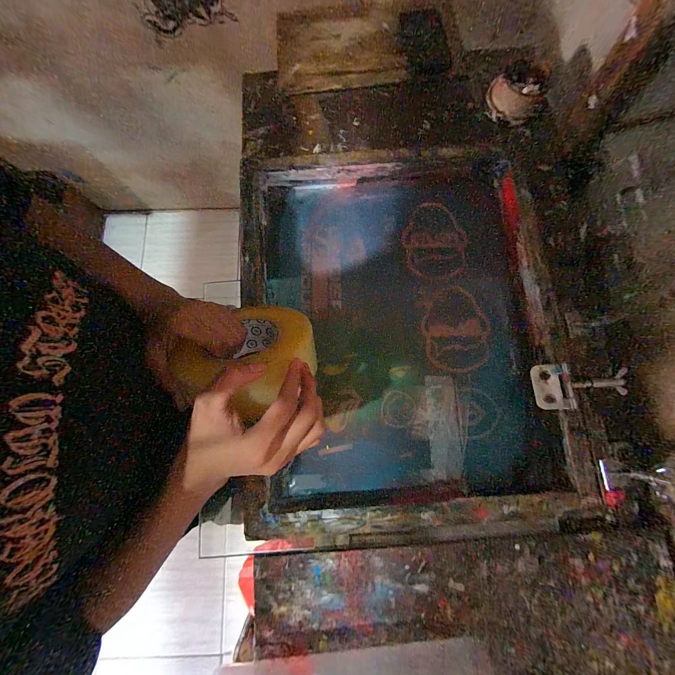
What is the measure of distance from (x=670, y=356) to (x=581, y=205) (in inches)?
9.26

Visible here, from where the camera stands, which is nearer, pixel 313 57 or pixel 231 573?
pixel 313 57

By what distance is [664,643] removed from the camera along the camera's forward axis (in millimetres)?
363

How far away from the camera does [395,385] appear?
43.1 centimetres

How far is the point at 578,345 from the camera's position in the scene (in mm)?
397

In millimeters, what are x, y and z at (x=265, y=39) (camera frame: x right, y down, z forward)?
(-156, -641, 612)

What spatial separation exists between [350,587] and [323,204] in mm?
569

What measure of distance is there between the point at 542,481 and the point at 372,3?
885mm

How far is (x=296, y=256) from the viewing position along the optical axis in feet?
1.538

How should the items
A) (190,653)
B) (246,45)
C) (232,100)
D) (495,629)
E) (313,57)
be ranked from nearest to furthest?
(495,629) → (313,57) → (246,45) → (232,100) → (190,653)

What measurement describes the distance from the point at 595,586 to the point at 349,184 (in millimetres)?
675

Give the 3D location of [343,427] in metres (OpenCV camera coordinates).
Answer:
(0.009, 0.133, 0.420)

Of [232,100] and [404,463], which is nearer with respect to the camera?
[404,463]

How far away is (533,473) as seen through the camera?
0.378 meters

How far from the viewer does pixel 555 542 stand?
38.0 cm

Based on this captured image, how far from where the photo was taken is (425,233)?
0.468 m

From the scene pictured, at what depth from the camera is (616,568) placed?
37.9 cm

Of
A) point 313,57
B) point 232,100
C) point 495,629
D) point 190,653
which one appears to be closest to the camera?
point 495,629

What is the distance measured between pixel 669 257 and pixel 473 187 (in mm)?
266

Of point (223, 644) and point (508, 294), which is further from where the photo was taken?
point (223, 644)

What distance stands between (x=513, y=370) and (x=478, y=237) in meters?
0.213

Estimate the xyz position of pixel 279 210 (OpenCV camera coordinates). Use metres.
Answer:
(-0.096, -0.211, 0.471)

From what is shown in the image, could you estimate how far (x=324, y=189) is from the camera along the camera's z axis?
0.484 metres
